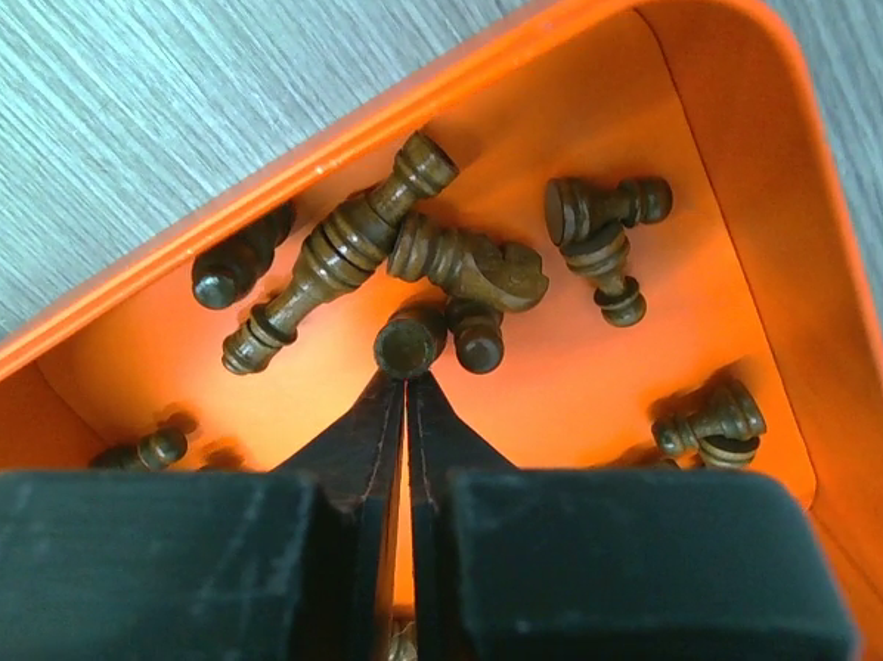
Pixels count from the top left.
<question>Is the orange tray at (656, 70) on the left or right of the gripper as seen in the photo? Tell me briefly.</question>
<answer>Hmm, right.</answer>
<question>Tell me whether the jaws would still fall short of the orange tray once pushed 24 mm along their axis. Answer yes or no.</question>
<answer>yes</answer>
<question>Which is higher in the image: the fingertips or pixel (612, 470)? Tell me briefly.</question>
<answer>The fingertips are higher in the image.</answer>
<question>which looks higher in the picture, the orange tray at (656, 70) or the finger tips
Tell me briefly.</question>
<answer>The orange tray at (656, 70) is higher in the picture.</answer>
